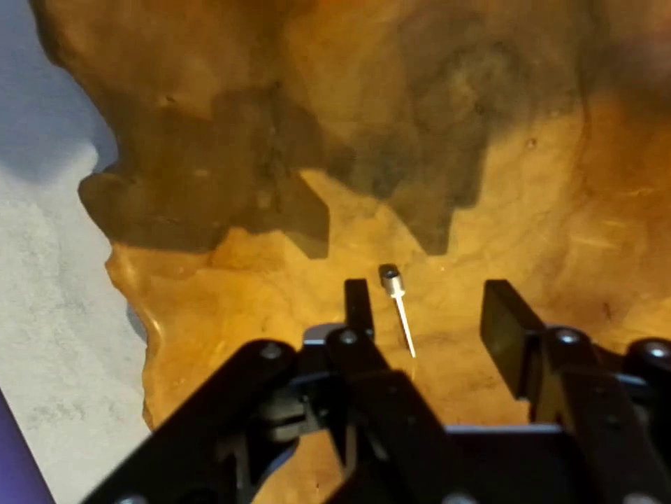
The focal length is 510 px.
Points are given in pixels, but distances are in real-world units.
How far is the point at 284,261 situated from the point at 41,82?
10.3cm

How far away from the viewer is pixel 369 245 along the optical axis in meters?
0.194

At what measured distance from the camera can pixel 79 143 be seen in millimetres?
184

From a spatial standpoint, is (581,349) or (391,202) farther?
(391,202)

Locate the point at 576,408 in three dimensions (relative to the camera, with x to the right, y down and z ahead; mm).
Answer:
(43, 28, 92)

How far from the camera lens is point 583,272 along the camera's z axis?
0.192 meters

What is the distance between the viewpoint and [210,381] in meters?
0.108

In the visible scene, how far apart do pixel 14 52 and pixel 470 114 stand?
153 mm

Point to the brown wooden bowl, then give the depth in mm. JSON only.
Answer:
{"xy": [651, 230], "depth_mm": 177}

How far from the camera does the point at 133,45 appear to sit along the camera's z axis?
135mm

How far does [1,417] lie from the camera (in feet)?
0.813

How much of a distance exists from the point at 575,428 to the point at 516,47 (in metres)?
0.121

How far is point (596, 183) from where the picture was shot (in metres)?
0.178

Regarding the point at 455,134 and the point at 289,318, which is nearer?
the point at 455,134

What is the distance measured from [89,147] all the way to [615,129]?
18.0 cm

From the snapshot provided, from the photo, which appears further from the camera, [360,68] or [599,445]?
[360,68]

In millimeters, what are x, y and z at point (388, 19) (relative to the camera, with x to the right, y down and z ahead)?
(16, -70, 154)

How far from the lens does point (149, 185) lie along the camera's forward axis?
15.0cm
